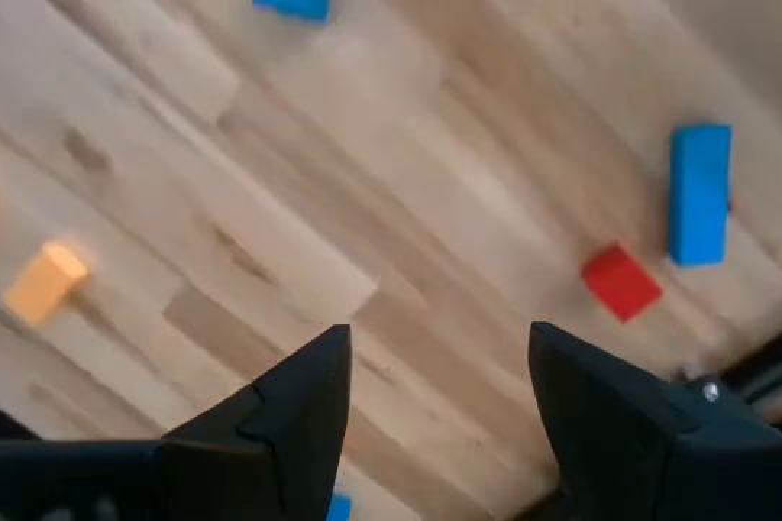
Query: Determine where the blue bar lies with respect to the gripper's fingertips, reporting x, y, z in inches with camera axes x right, y down, z forward.
Result: 6.1, -2.2, 5.9
